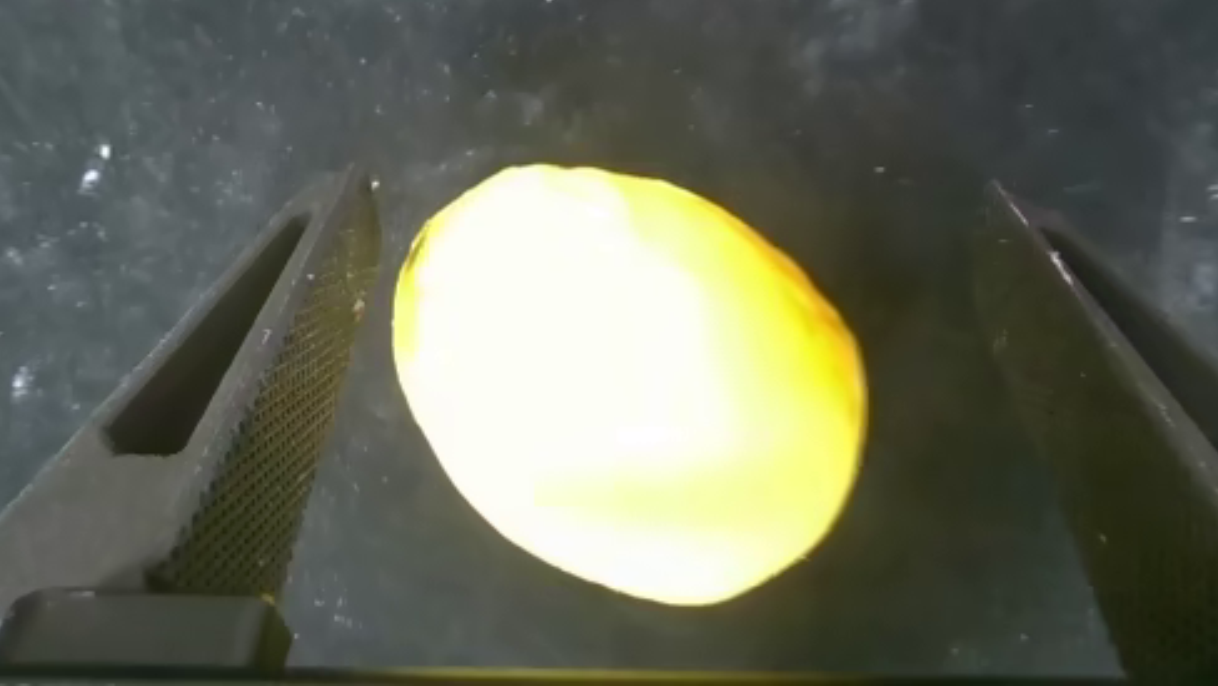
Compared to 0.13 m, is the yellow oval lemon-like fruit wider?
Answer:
nope
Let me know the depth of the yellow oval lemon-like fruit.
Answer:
about 0.117 m
